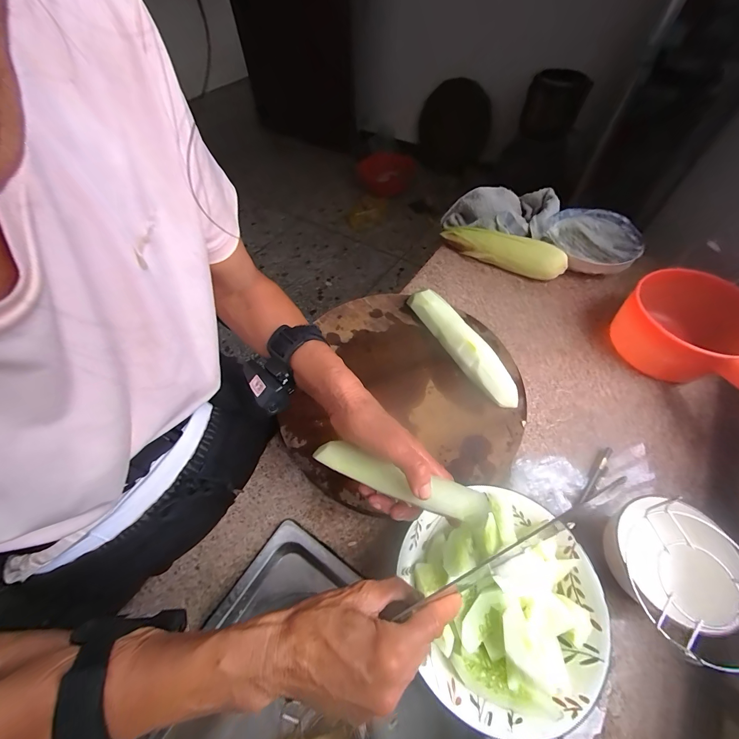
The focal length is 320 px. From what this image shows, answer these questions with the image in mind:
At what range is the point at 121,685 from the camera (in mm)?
200

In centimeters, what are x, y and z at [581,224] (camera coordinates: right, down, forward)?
(44.0, -30.1, 66.6)

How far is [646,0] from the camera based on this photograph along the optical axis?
3.860 ft

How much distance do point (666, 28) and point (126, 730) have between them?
2096 mm

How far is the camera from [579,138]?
1.50 meters

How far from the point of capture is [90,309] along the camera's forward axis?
0.20 meters

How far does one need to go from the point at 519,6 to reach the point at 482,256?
1732 mm

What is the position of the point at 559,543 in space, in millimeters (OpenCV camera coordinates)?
(209, 192, 355)

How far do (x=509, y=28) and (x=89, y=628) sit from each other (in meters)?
2.44

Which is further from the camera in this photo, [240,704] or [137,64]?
[240,704]

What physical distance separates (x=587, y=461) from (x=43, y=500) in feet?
1.90

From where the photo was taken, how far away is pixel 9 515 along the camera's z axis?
0.20 metres

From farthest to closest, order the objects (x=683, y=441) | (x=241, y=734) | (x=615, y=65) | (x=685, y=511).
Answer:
(x=615, y=65) > (x=683, y=441) > (x=241, y=734) > (x=685, y=511)

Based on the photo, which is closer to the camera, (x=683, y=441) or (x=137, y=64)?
(x=137, y=64)

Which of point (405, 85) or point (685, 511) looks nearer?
point (685, 511)

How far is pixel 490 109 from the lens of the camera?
178.4 cm

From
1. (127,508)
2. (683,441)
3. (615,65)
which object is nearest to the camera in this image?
(127,508)

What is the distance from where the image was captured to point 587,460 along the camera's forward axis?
1.498ft

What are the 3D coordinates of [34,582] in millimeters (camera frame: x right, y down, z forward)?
(-333, 212, 319)

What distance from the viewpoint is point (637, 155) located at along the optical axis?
134.2 centimetres

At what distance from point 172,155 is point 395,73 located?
2.50 m

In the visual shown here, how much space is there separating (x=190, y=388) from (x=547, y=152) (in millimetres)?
2030

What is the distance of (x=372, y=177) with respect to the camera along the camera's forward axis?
2180 millimetres
